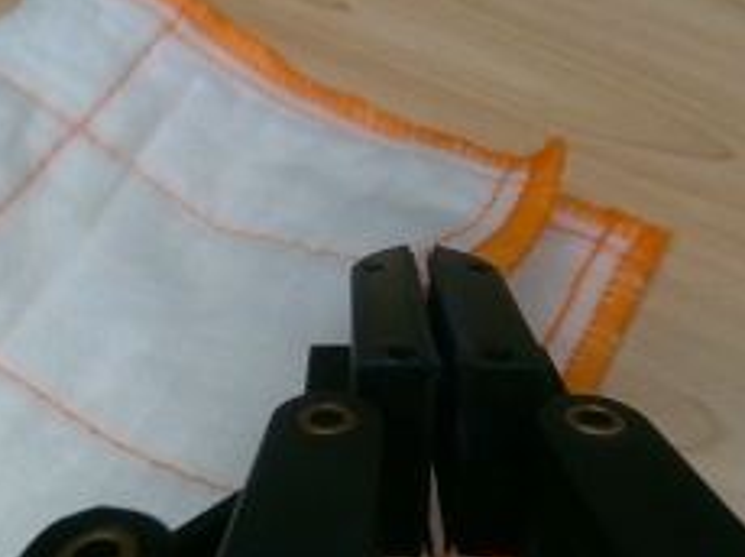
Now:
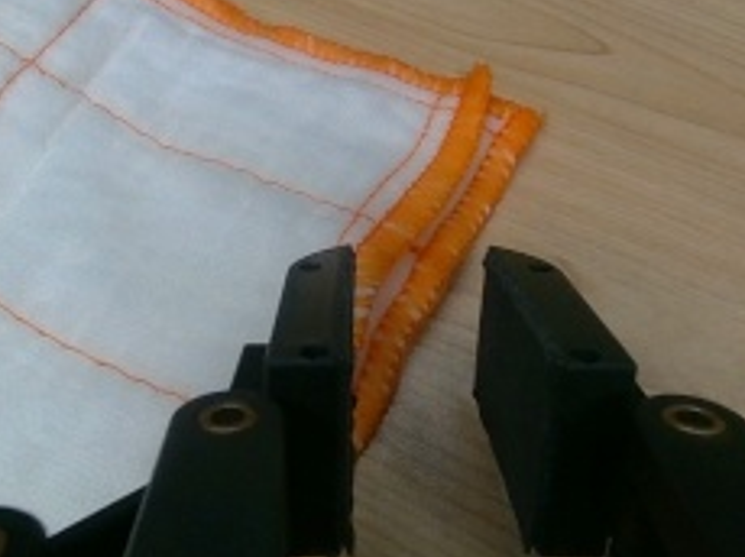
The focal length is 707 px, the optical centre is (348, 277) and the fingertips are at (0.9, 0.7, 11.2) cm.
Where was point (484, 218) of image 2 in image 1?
[612, 350]
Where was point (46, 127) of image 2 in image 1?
[96, 201]
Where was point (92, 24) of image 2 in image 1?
[142, 85]
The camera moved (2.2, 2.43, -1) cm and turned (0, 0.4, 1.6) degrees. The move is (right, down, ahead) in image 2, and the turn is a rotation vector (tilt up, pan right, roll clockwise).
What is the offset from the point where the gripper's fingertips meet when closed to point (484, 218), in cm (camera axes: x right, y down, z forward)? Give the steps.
Match in image 1: (612, 350)
Lens distortion: small
With the camera's turn undone = (612, 350) rotated by (0, -0.4, -1.6) degrees = (608, 342)
Shift in x = 608 − 484 = 124 px
Pixels from centre = 608 − 348 = 260 px
Depth = (focal length × move right − pixels from centre × move ahead) / shift = (707 × 2.2 − 260 × (-1)) / 124 = (1555.4 − (-260)) / 124 = 1815.4 / 124 = 14.6 cm
Right of the camera = (x − centre x) × depth / focal length = (484 − 348) × 14.6 / 707 = 2.8 cm
Down from the camera = (y − centre y) × depth / focal length = (218 − 277) × 14.6 / 707 = -1.2 cm
Offset = (right, down, depth) − fingertips = (2.8, -1.2, 14.6) − (0.9, 0.7, 11.2) = (1.9, -1.9, 3.4) cm
Between the fingers? no
